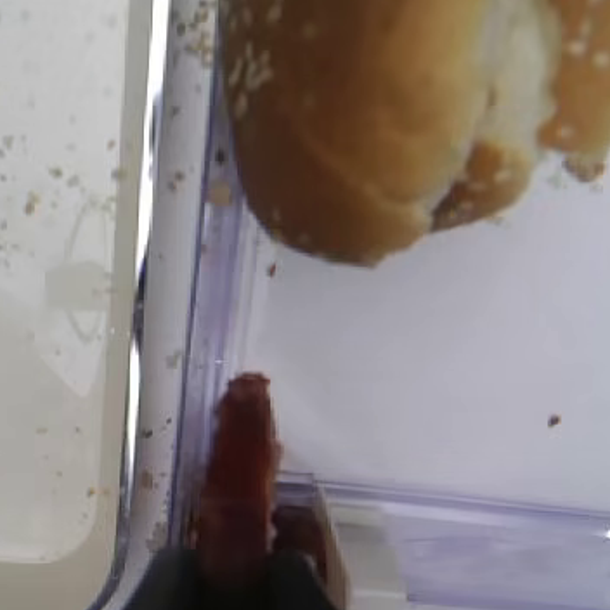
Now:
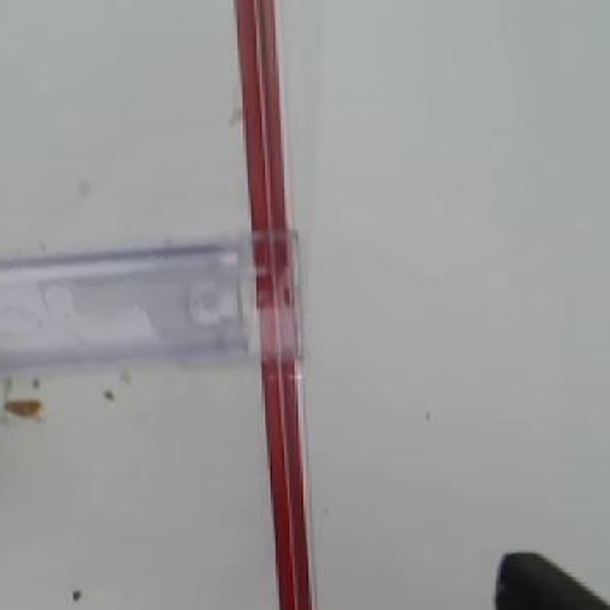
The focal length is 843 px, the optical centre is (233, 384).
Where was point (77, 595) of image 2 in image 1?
[555, 416]
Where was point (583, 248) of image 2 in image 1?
out of view
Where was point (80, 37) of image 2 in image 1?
out of view
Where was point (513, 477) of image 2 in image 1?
out of view
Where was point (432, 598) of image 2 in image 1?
out of view
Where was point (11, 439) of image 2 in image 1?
[558, 208]
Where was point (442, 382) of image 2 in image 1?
out of view
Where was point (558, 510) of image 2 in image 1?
out of view
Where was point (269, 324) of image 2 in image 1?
out of view
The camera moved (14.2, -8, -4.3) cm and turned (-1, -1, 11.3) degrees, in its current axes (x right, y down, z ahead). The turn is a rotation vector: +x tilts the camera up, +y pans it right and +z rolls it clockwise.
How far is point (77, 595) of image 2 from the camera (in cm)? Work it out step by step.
Match in image 1: (555, 416)
Lens distortion: small
Without the rotation = (555, 416) rotated by (1, 1, -11.3) degrees = (571, 336)
Disparity in x = 571 - 77 = 494 px
Pixels from centre = 571 - 233 = 338 px
Depth = (focal length · move right - pixels from centre · move ahead) / disparity = (843 · 14.2 - 338 · (-4.3)) / 494 = (11970.6 - (-1453.4)) / 494 = 13424 / 494 = 27.2 cm
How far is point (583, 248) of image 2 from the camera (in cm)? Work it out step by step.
Match in image 1: out of view, so can't triangulate
Depth by eye ≈ 24.6 cm
